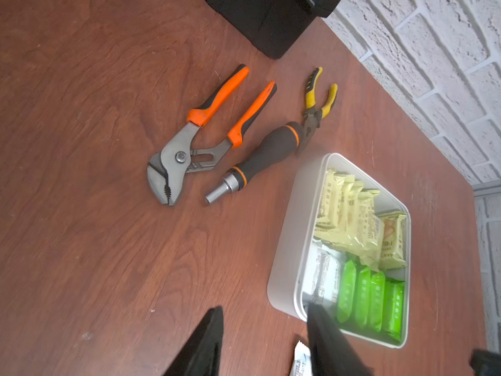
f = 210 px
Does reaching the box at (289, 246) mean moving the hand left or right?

right

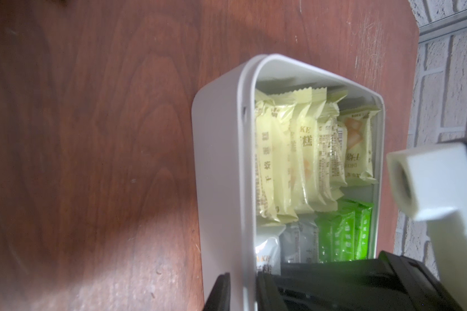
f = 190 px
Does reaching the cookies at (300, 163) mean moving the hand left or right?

right

